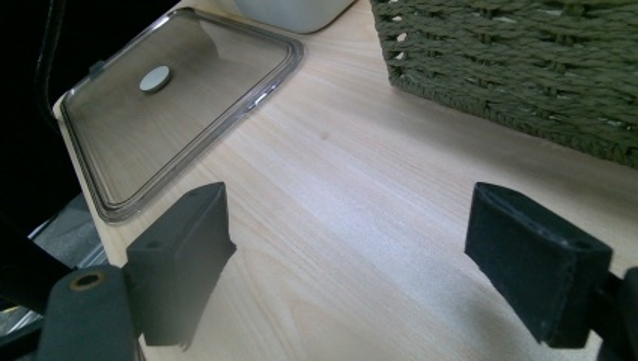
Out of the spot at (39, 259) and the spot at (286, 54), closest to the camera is the spot at (286, 54).
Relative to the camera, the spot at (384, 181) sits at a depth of 16.7 cm.
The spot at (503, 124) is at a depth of 15.8 cm.
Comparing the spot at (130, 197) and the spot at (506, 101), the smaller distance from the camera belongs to the spot at (506, 101).
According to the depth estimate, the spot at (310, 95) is 23.1 cm from the camera.
